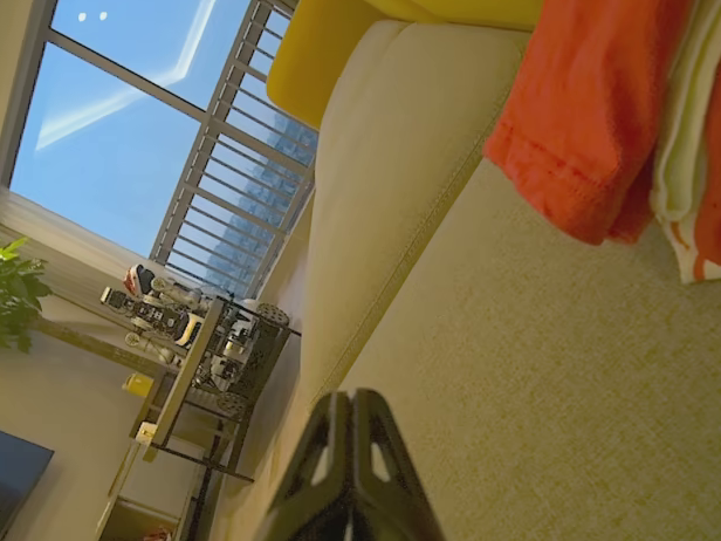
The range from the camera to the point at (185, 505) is 2.705 metres.
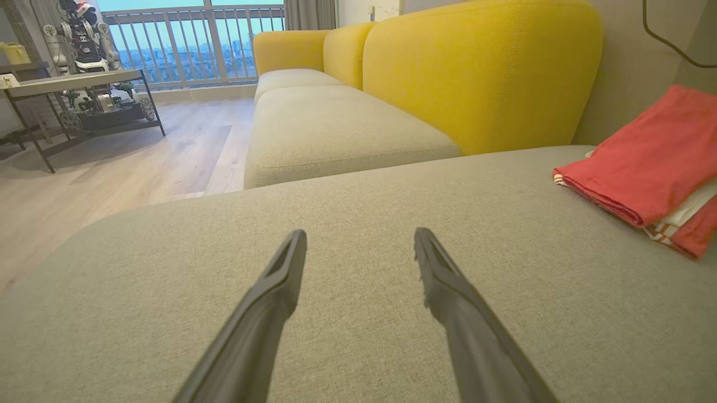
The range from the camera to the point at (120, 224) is 0.359 metres.
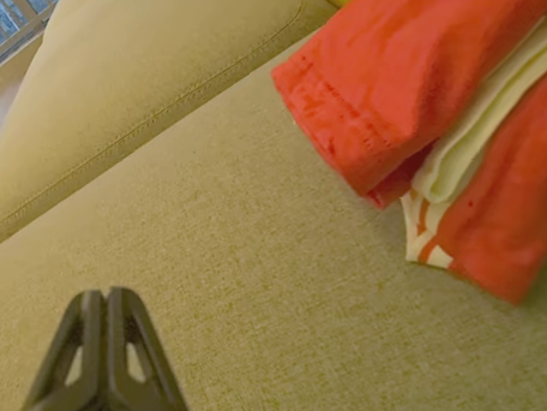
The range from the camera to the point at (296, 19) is 0.693 metres.
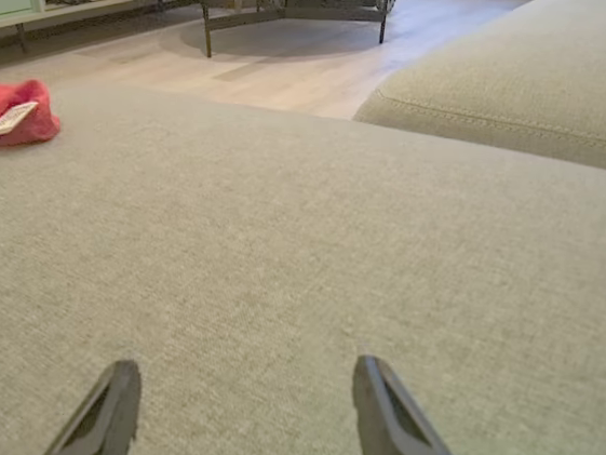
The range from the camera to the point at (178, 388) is 0.140 metres.
